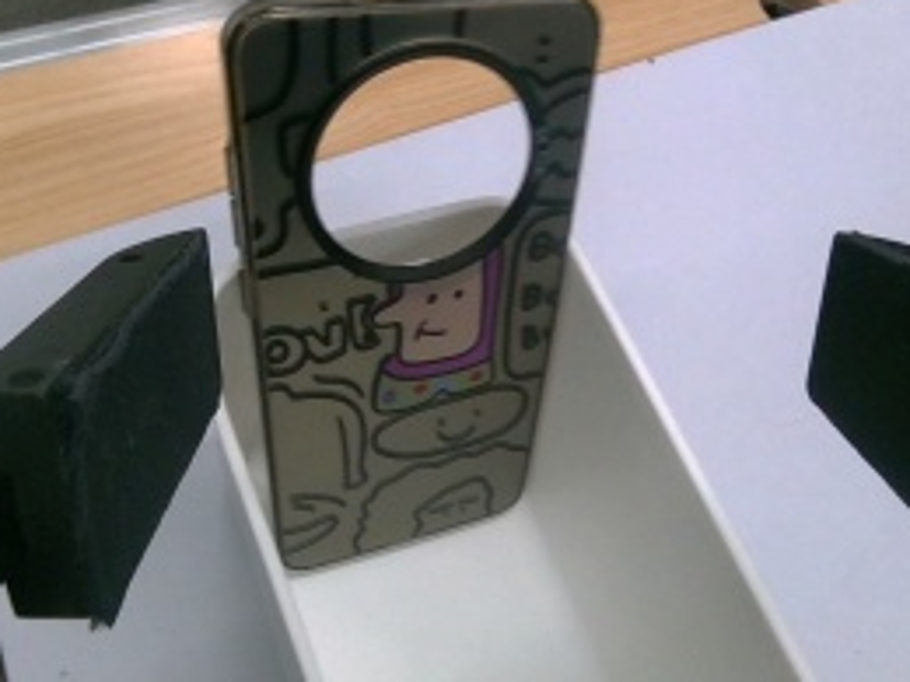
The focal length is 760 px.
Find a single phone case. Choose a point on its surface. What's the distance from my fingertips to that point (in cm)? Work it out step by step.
Where the fingertips would meet: at (502, 313), depth ≈ 11.4 cm
Single phone case: at (414, 368), depth ≈ 19.4 cm
Forward = object depth − fingertip depth = 19.4 − 11.4 = 8.0 cm
Right of the fingertips ≈ -1.5 cm
Down from the fingertips ≈ 2.0 cm
Straight-line distance = √(forward² + right² + down²) = √(8.0² + (-1.5)² + 2.0²) = 8.4 cm
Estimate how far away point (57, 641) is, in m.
0.218
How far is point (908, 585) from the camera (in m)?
0.276
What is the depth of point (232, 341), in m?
0.179
